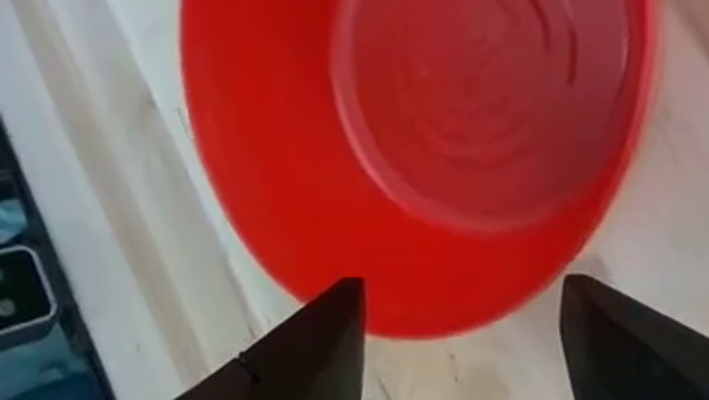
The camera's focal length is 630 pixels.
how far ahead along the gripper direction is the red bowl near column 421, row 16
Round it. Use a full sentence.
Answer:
The approach depth from the fingertips to the red bowl near column 421, row 16 is about 0.08 metres.
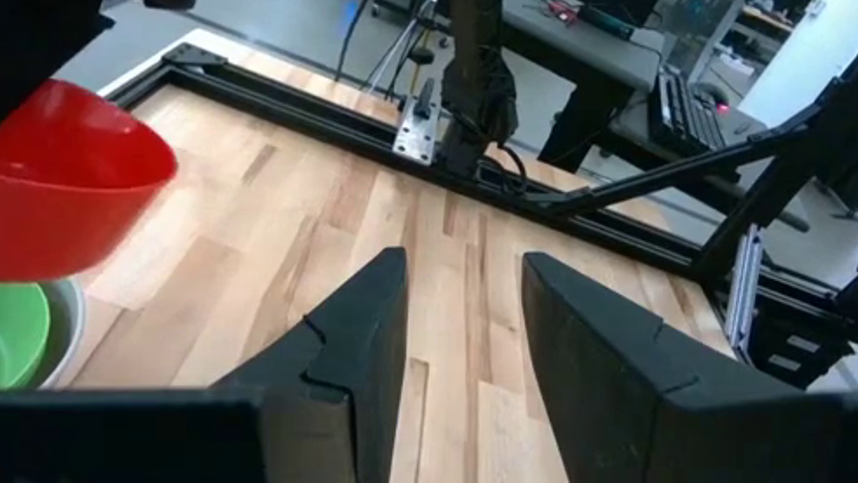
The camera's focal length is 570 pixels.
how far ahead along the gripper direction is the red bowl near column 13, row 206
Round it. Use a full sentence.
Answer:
The approach depth from the fingertips to the red bowl near column 13, row 206 is about 0.05 metres.
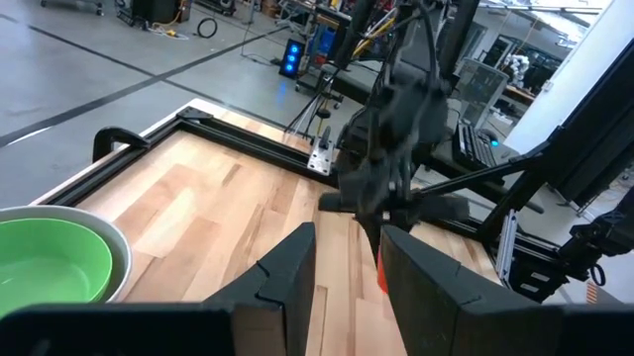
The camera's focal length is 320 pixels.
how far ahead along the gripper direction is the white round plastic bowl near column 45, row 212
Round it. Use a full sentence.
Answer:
The approach depth from the fingertips to the white round plastic bowl near column 45, row 212 is about 0.19 metres.
